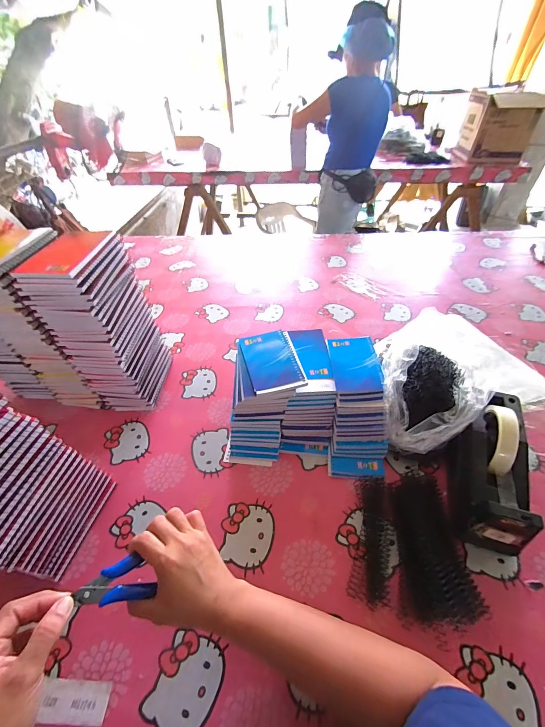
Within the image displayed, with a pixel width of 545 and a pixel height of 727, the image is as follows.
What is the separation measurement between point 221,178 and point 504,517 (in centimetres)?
202.2

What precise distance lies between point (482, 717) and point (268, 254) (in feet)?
3.425

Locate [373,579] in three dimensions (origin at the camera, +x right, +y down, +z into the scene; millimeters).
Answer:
(126, 268, 377)

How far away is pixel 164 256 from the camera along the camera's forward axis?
102.7cm

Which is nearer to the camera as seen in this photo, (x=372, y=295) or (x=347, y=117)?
(x=372, y=295)

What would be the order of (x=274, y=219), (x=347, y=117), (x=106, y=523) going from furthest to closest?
1. (x=274, y=219)
2. (x=347, y=117)
3. (x=106, y=523)

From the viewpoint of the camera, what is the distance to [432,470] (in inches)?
18.77

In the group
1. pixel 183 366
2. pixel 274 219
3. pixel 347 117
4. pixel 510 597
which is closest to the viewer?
pixel 510 597

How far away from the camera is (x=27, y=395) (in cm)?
60.9

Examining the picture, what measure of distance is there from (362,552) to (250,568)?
14.8cm

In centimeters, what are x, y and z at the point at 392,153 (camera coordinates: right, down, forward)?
(73.4, -129.1, 186.3)

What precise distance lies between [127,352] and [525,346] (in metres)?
0.803

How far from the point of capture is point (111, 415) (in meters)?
0.574

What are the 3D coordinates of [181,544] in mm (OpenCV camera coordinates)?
(-97, 191, 321)

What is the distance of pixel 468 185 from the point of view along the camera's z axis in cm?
171.1

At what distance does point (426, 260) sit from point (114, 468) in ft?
3.216

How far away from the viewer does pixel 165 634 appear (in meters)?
0.353

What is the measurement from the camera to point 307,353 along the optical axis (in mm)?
543

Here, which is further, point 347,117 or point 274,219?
point 274,219

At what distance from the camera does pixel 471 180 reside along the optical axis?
1.686 m

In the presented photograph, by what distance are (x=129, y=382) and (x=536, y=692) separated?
2.078 feet

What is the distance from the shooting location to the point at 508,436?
1.250 feet
